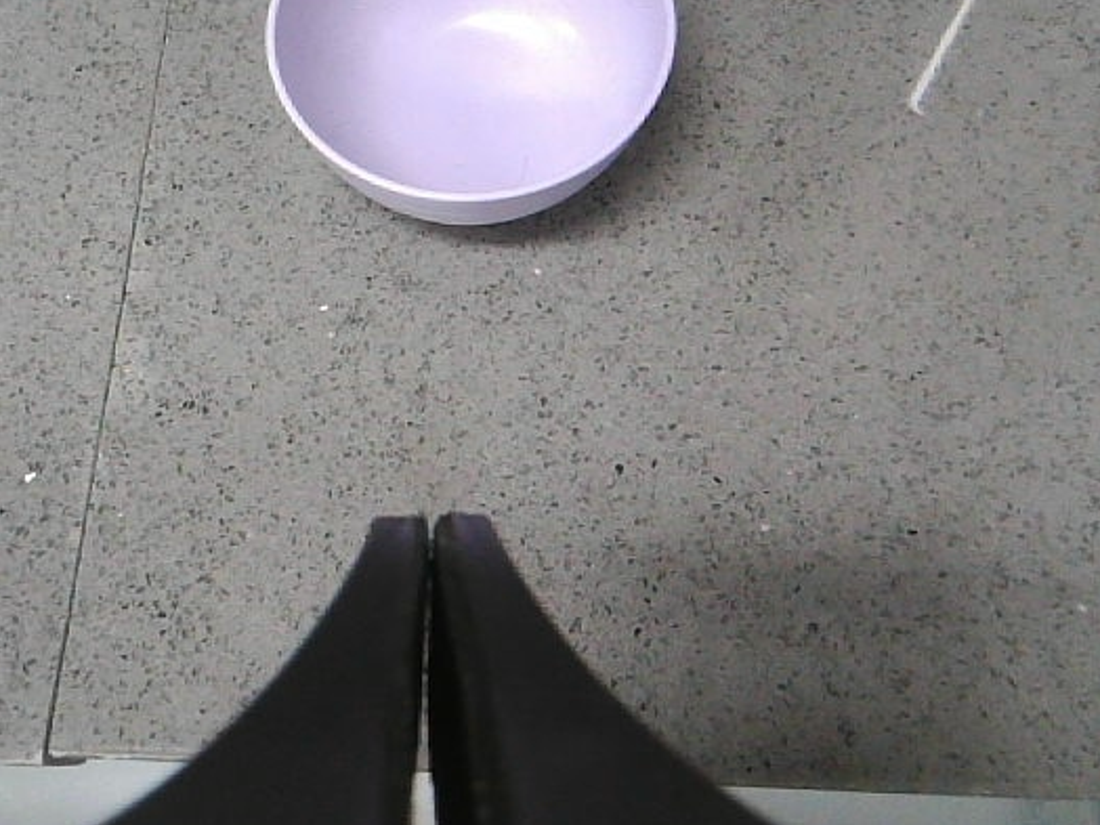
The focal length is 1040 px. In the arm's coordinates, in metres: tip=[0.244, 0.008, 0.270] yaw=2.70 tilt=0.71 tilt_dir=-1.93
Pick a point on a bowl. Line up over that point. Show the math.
Bowl: pixel (473, 19)
Spot straight below the gripper: (469, 658)
Offset right in the picture ≈ 0.000 m
Offset up in the picture ≈ 0.229 m
Picture right, in the arm's axes = (cos(yaw), sin(yaw)) = (cos(2.70), sin(2.70)) = (-0.904, 0.427)
Picture up, in the arm's axes = (-sin(yaw), cos(yaw)) = (-0.427, -0.904)
Move = offset right * picture right + offset up * picture up = 0.000 * (-0.904, 0.427) + 0.229 * (-0.427, -0.904) = (-0.098, -0.207) m
New position = tip + move = (0.244, 0.008) + (-0.098, -0.207) = (0.146, -0.199) m
Length of the move = sqrt((-0.098)^2 + (-0.207)^2) = 0.229 m
Already lined up (within 0.02 m)? 0.229 >= 0.02, so no
